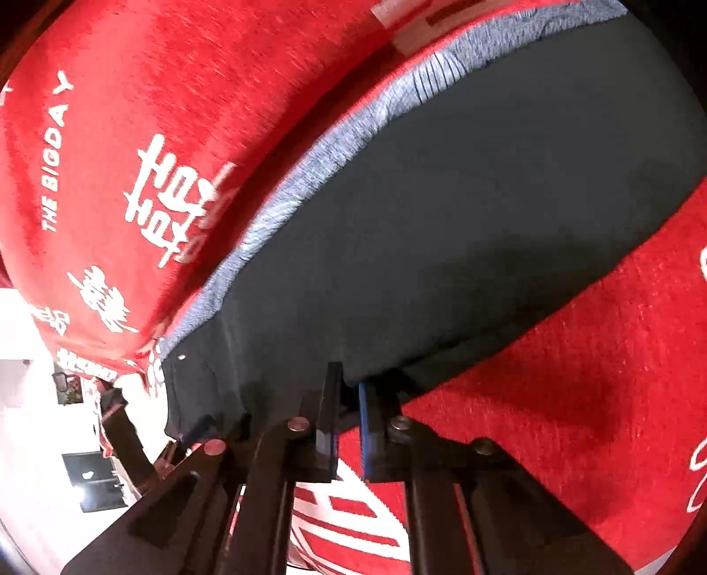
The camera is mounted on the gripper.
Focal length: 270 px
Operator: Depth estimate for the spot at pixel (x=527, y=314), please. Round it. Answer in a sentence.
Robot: By my estimate, the spot at pixel (x=527, y=314) is 11 centimetres from the camera.
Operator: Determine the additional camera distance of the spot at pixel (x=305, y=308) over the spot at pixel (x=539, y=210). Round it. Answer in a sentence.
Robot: Measured from the camera, the spot at pixel (x=305, y=308) sits behind the spot at pixel (x=539, y=210) by 9 centimetres.
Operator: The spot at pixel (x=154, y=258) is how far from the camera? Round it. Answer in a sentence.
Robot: The spot at pixel (x=154, y=258) is at a depth of 32 centimetres.
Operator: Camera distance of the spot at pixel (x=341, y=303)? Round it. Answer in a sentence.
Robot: Relative to the camera, the spot at pixel (x=341, y=303) sits at a depth of 17 centimetres.
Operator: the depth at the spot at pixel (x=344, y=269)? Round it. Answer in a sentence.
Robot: From where the picture was taken, the spot at pixel (x=344, y=269) is about 17 centimetres away.
